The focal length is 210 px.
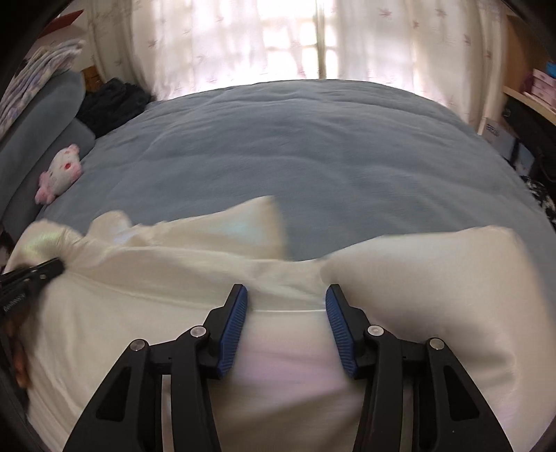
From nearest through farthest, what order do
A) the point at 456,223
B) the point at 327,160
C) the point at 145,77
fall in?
the point at 456,223
the point at 327,160
the point at 145,77

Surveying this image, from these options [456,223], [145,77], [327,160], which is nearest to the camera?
[456,223]

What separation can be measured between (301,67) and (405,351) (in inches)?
51.63

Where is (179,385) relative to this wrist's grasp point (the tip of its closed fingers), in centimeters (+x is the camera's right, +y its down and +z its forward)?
(-3.4, 1.1, -8.1)

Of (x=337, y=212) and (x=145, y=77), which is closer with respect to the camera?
(x=337, y=212)

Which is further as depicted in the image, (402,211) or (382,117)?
(382,117)

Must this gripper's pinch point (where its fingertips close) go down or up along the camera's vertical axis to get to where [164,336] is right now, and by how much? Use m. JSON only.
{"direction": "down", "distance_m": 0.038}

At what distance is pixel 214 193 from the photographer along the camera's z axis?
0.964 feet

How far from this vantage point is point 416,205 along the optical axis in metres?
0.275

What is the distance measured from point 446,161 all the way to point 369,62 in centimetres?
88.0

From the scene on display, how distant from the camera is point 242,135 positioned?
39.4cm

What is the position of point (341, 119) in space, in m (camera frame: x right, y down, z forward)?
(0.136, -0.270, 0.449)

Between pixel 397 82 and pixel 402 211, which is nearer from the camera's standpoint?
pixel 402 211

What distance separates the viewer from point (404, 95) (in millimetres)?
685

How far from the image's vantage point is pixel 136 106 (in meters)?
1.106

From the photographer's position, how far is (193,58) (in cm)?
106.2

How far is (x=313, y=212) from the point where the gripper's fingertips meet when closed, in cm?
16.1

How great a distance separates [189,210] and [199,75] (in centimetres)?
152.5

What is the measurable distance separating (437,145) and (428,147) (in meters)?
0.043

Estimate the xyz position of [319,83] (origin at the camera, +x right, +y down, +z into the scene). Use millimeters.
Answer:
(133, -561, 660)

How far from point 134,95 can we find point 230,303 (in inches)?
74.30

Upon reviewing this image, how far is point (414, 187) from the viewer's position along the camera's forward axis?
0.300m

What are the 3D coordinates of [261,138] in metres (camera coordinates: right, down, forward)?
(-0.044, -0.180, 0.384)

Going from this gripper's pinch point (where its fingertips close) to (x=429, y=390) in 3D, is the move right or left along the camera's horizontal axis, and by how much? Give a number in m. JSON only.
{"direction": "right", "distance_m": 0.048}

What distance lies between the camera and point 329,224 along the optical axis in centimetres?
26.0

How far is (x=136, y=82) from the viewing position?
115.8cm

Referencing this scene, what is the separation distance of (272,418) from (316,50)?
4.322 ft
